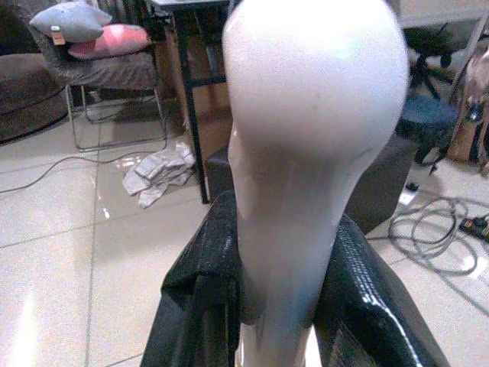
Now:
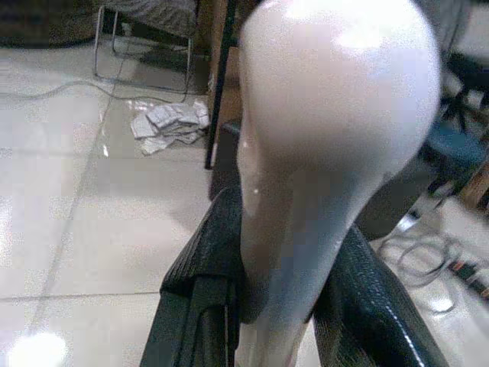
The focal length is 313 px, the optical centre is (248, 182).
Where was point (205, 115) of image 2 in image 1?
[188, 154]
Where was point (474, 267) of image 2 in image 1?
[485, 218]
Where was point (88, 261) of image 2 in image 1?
[118, 324]
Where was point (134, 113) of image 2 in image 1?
[123, 172]
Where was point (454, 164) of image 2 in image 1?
[433, 129]
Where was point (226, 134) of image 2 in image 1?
[214, 168]
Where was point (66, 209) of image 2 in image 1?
[85, 282]
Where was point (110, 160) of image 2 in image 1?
[113, 221]
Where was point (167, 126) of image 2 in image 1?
[157, 175]
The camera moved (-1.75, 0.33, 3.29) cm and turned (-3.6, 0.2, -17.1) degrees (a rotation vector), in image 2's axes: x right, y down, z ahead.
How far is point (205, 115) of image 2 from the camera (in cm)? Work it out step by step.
Same point in image 1: (188, 154)
Lens distortion: small
With the camera's turn undone = (188, 154) rotated by (3.6, -0.2, 17.1) degrees = (200, 118)
Disparity in x = 200 - 205 = -5 px, too small to triangulate
Estimated depth ≈ 120.4 cm
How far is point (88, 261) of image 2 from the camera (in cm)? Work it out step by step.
Same point in image 1: (118, 324)
Lens distortion: small
With the camera's turn undone = (118, 324) rotated by (3.6, -0.2, 17.1) degrees = (87, 258)
Disparity in y = 258 - 261 = -3 px, too small to triangulate
Estimated depth ≈ 78.4 cm
